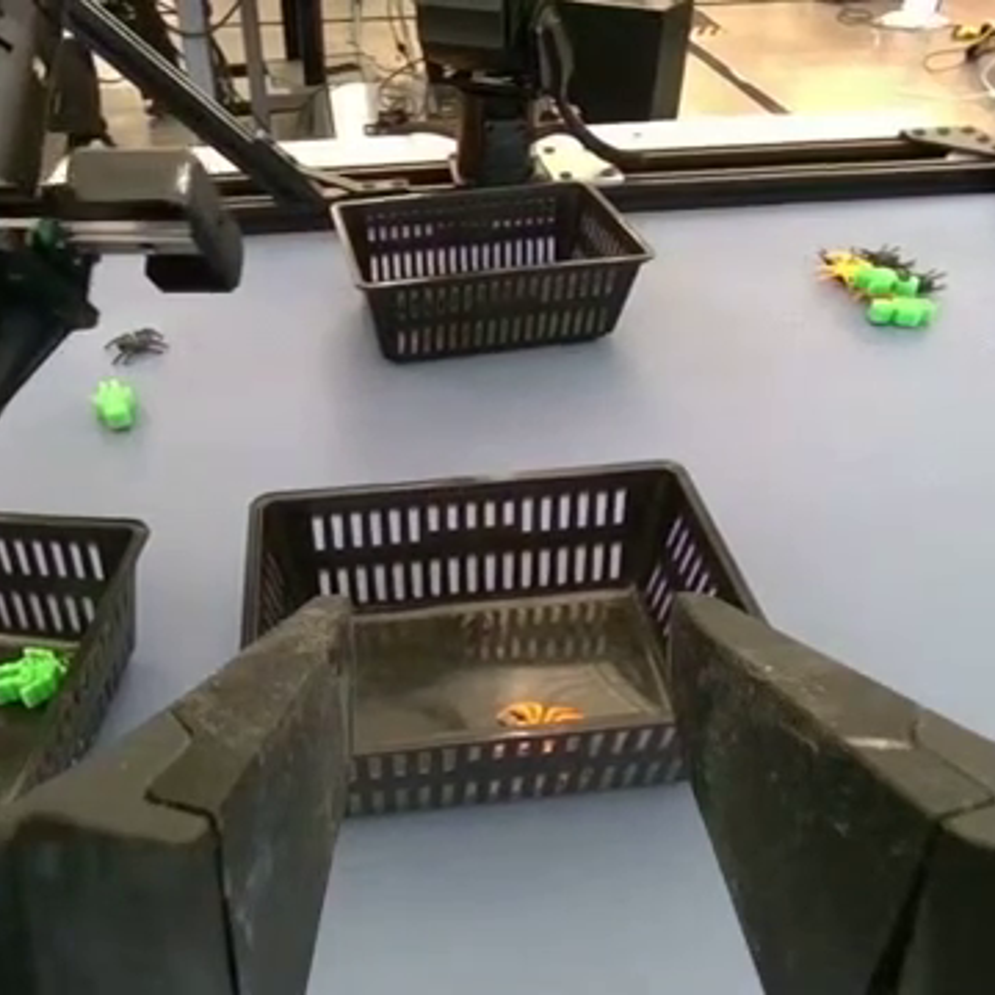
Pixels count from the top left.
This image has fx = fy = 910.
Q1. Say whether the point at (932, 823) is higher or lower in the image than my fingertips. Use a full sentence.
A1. The point at (932, 823) is lower in the image.

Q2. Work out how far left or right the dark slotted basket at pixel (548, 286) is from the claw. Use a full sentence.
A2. I need to move sideways to line up with the dark slotted basket at pixel (548, 286), and the move is 5.1 cm to the right.

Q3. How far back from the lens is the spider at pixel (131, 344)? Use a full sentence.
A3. Measured from the camera, the spider at pixel (131, 344) is 50.3 cm away.

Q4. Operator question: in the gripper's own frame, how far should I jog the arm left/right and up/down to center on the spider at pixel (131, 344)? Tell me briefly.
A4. Shift 17.6 cm to the left and 4.1 cm down.

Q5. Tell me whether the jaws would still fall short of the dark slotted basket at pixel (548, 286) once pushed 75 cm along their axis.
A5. No

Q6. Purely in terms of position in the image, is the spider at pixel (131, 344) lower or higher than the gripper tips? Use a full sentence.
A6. In the image, the spider at pixel (131, 344) appears higher than the gripper tips.

